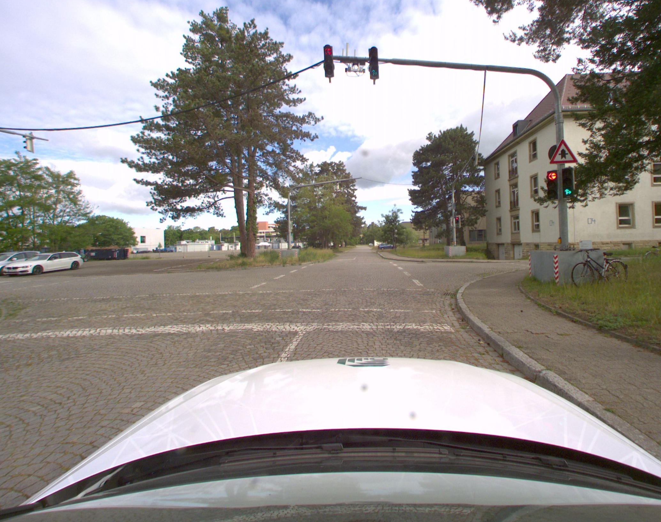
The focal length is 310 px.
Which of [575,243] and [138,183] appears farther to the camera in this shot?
[575,243]

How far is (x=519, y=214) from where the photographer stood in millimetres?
31870

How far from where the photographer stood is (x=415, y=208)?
4304 centimetres

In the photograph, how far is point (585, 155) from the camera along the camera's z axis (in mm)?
11715

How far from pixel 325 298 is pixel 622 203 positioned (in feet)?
96.7

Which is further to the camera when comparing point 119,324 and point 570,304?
point 119,324

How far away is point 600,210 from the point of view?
78.1 feet

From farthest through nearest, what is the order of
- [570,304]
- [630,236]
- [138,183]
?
1. [630,236]
2. [138,183]
3. [570,304]

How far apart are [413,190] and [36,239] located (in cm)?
4062

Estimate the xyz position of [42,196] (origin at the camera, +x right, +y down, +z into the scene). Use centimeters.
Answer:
(-2824, -639, 3311)

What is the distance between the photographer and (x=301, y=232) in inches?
2476

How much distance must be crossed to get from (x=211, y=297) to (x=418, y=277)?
7.91 m

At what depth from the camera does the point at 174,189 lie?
74.7ft

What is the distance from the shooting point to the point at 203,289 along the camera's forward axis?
39.7 ft

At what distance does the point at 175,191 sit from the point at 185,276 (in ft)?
34.0

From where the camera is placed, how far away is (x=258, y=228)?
2729 cm

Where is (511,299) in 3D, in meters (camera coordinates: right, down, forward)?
(4.39, 0.92, 7.17)

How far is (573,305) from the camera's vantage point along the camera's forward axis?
5598mm

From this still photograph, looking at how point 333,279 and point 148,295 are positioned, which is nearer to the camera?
point 148,295

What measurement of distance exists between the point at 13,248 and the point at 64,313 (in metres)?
31.6

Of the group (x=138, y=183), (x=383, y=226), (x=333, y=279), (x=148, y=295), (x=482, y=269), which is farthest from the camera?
(x=383, y=226)

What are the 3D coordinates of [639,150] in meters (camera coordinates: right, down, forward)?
(11.65, -4.09, 10.39)

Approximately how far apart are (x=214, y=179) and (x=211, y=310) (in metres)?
18.4
